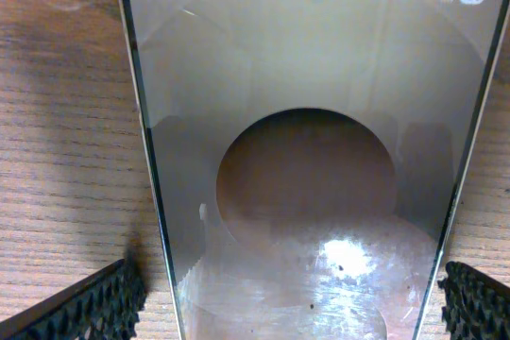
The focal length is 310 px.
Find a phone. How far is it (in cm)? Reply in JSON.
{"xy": [312, 97], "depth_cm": 7.5}
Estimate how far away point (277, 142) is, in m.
0.079
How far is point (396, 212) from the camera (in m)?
0.088
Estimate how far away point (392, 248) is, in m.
0.093
